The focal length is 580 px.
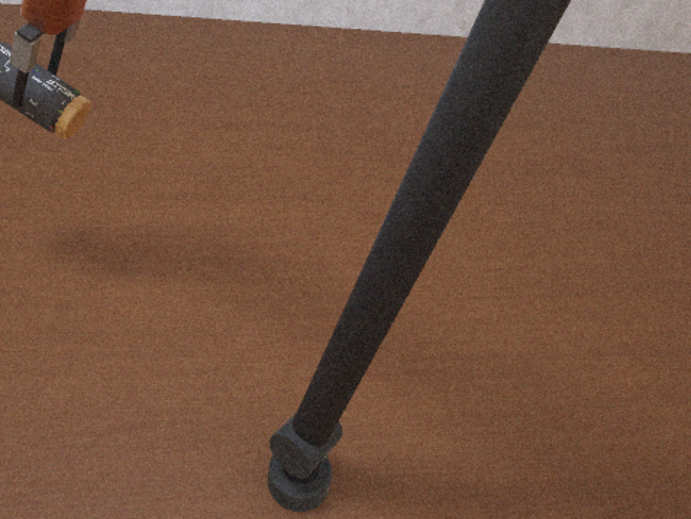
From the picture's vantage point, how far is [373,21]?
7.942 feet

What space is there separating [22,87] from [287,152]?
0.82 m

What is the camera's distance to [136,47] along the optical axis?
1894 mm

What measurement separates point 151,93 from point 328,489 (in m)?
1.28

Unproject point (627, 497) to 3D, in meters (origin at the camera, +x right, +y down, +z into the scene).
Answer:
(0.362, 0.308, 0.805)

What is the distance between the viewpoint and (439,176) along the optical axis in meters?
0.40

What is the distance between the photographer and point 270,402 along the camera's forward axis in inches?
32.39

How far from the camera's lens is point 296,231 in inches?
45.97

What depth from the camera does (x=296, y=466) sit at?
0.66m

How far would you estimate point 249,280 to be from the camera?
3.358 ft

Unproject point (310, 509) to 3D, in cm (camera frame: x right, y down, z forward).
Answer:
(-4.4, 29.7, 70.4)

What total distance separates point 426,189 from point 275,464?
1.451 feet

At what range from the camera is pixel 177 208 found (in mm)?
1167
